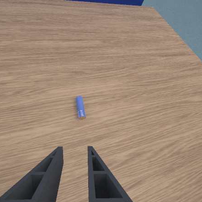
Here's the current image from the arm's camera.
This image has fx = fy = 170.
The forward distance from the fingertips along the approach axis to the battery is 20.5 cm.
